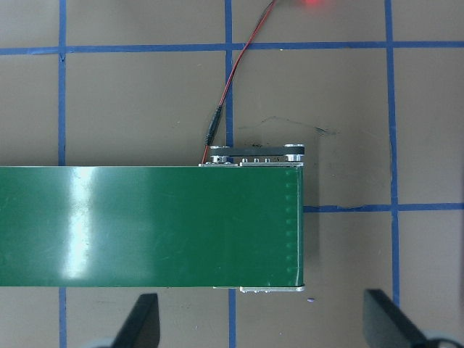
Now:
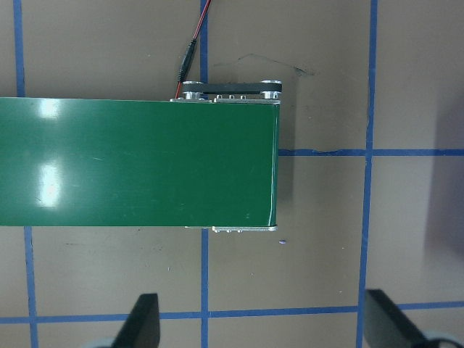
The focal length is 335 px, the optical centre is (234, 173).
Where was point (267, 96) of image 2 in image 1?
[290, 159]
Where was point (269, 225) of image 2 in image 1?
[296, 285]
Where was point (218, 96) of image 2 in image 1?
[243, 159]
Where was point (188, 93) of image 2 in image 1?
[215, 157]
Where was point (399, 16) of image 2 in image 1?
[415, 75]
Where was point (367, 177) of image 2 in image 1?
[394, 232]
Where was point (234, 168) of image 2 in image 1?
[260, 229]
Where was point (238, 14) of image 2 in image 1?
[260, 81]
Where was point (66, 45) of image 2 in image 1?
[103, 115]
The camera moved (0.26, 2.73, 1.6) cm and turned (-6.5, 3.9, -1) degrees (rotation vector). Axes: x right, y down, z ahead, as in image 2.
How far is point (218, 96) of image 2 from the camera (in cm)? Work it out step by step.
In image 1: (243, 159)
Lens distortion: small
With the camera's turn undone = (243, 159) rotated by (6.5, -3.9, 1) degrees = (221, 121)
Disparity in y = 121 - 96 = 25 px
Pixels from centre = 121 - 173 = -52 px
Depth = (focal length * move down - pixels from centre * move ahead) / disparity = (335 * 2.73 - (-52) * 1.6) / 25 = (914.55 - (-83.2)) / 25 = 997.75 / 25 = 39.9 cm
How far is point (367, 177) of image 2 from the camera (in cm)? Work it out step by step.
In image 1: (394, 232)
Lens distortion: small
With the camera's turn undone = (394, 232) rotated by (6.5, -3.9, 1) degrees = (364, 195)
Disparity in y = 195 - 177 = 18 px
Pixels from centre = 195 - 173 = 22 px
Depth = (focal length * move down - pixels from centre * move ahead) / disparity = (335 * 2.73 - 22 * 1.6) / 18 = (914.55 - 35.2) / 18 = 879.35 / 18 = 48.9 cm
